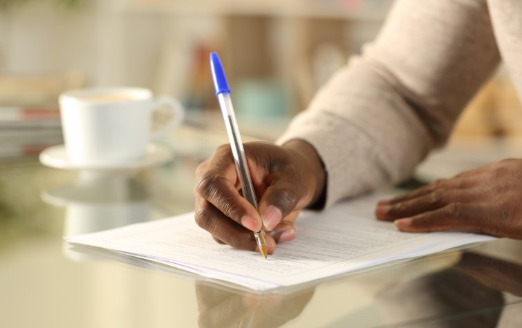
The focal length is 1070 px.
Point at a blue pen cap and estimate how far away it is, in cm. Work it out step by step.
Location: (218, 75)
Edge pixels: (212, 52), (222, 92)
Apparent size = √((222 - 212)² + (92 - 52)²) = 41 px
True size ≈ 3.0 cm
Distance from the camera = focal length × true size / apparent size = 1070 × 3.0 / 41 = 78.3 cm
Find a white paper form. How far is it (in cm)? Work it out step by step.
Location: (292, 261)
Edge pixels: (67, 240), (489, 237)
Apparent size = √((489 - 67)² + (240 - 237)²) = 422 px
True size ≈ 29.8 cm
Distance from the camera = focal length × true size / apparent size = 1070 × 29.8 / 422 = 75.6 cm
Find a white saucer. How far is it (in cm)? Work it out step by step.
Location: (146, 161)
Edge pixels: (41, 161), (171, 158)
Apparent size = √((171 - 41)² + (161 - 158)²) = 130 px
True size ≈ 12.5 cm
Distance from the camera = focal length × true size / apparent size = 1070 × 12.5 / 130 = 102.9 cm
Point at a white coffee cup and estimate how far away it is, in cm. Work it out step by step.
Location: (112, 123)
Edge pixels: (63, 131), (182, 112)
Apparent size = √((182 - 63)² + (131 - 112)²) = 121 px
True size ≈ 11.4 cm
Distance from the camera = focal length × true size / apparent size = 1070 × 11.4 / 121 = 100.8 cm
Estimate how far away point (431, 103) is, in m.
0.991
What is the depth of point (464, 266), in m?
0.723
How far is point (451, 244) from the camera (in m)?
0.761
